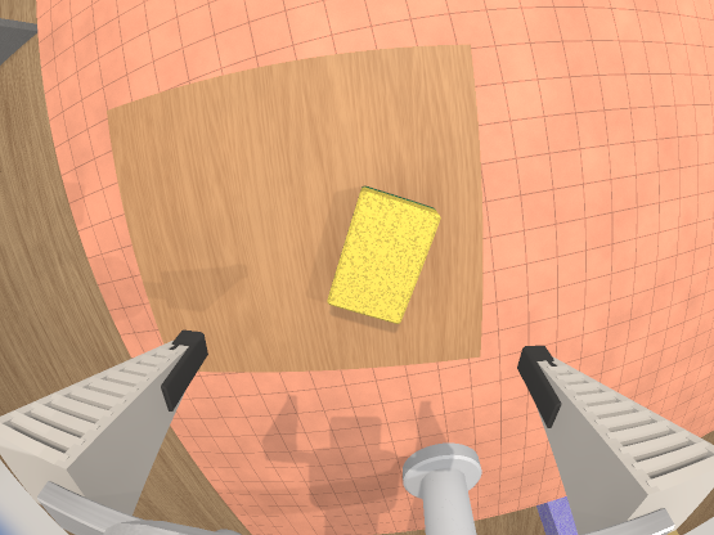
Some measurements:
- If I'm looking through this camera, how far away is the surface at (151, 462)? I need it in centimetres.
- 7.9 cm
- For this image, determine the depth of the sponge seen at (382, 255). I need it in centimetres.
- 26.6 cm
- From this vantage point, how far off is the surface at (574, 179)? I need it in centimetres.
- 26.2 cm
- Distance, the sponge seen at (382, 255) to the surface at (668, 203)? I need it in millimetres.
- 278 mm
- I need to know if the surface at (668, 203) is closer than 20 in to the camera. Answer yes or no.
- yes
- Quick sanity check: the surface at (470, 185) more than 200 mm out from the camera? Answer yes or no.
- yes
